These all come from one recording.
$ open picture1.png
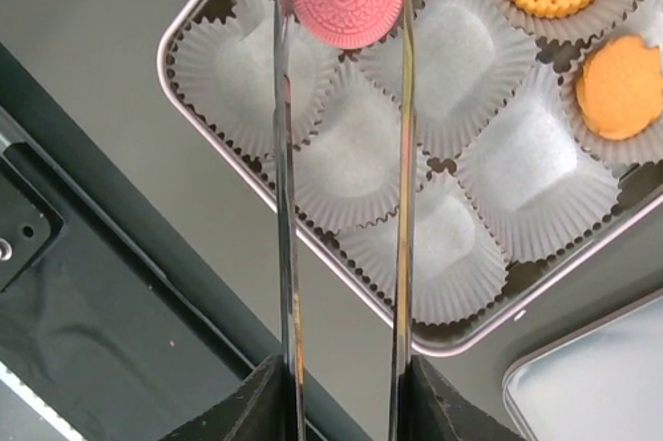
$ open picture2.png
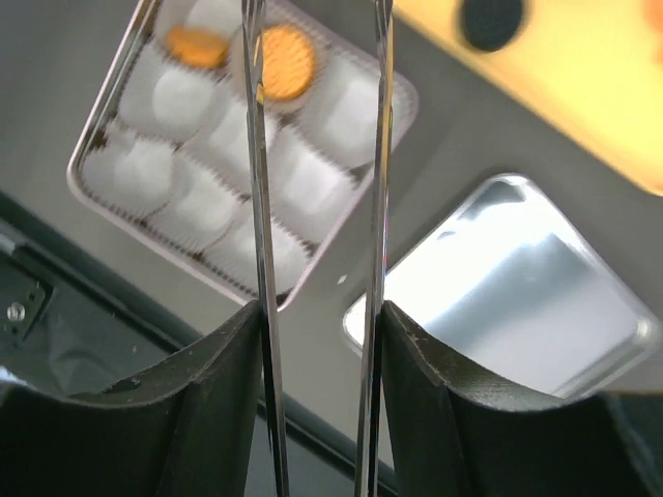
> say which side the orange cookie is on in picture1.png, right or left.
right
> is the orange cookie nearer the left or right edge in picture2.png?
left
